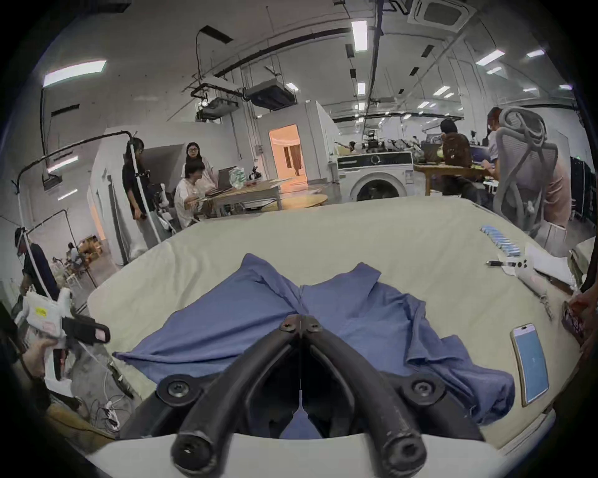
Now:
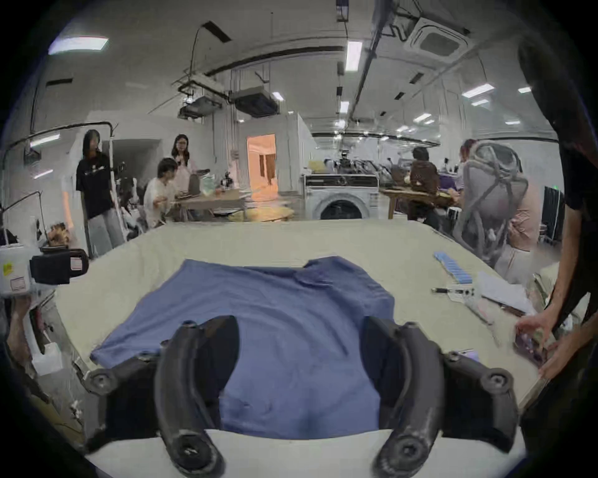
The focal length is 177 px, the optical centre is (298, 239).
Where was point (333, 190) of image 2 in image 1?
[367, 171]
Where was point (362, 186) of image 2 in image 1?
[396, 163]
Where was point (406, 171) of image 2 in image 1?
[437, 145]
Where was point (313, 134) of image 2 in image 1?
[334, 120]
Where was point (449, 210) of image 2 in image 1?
[484, 184]
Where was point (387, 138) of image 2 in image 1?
[409, 116]
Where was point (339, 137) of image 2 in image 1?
[361, 120]
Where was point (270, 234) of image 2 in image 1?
[309, 219]
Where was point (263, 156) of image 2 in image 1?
[288, 148]
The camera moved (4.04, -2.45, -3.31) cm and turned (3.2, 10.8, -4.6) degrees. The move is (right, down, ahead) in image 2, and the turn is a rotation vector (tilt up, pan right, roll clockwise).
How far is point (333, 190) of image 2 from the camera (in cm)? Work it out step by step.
Match in image 1: (367, 171)
Lens distortion: too large to triangulate
Depth ≈ 132.0 cm
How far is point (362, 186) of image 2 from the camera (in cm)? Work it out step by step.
Match in image 1: (396, 163)
Lens distortion: too large to triangulate
Depth ≈ 126.9 cm
